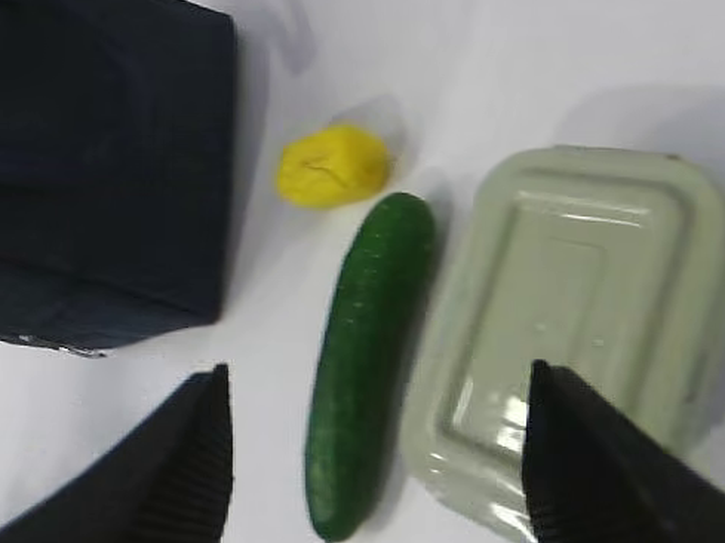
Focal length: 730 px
How distant is the cucumber at (366, 355) from the gripper fingertips, in centimeters?

23.3 cm.

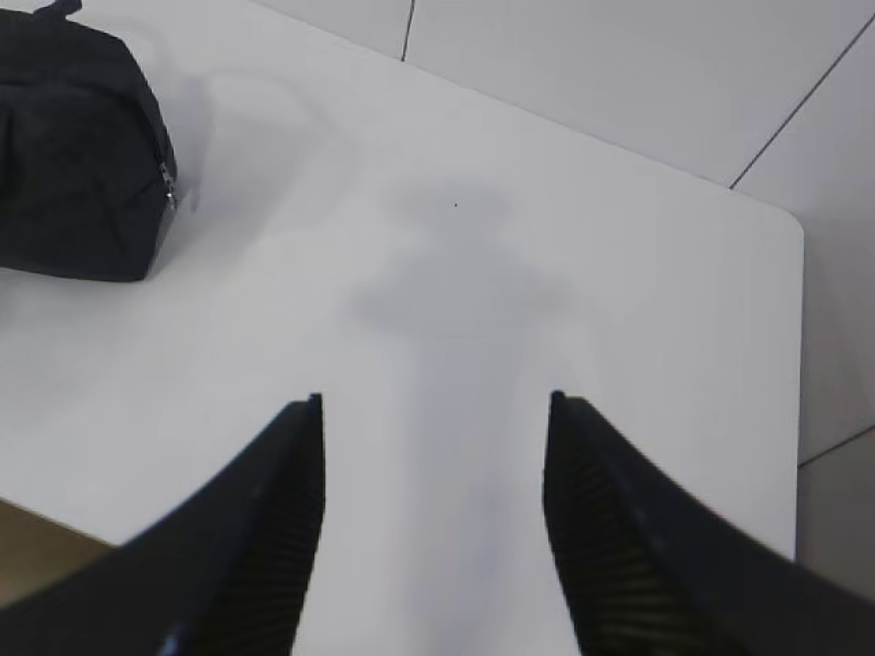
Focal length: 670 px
How distant is the lunch bag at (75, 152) from the gripper fingertips, in centimeters?

45.0 cm.

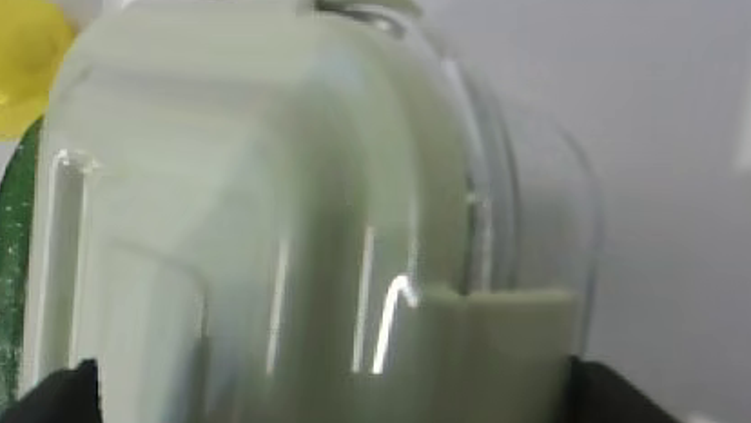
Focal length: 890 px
How distant is the box at (309, 356) from the gripper fingertips, in centimeters?

2.0 cm.

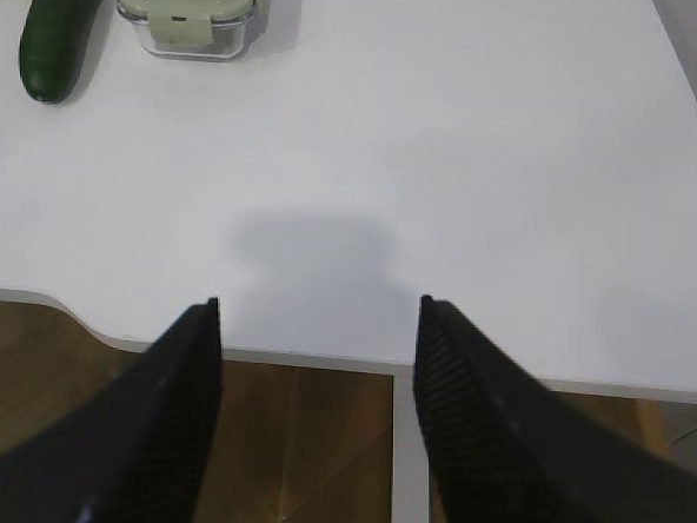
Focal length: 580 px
How distant is the lunch box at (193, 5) from the gripper fingertips, in centimeters?

36.1 cm.

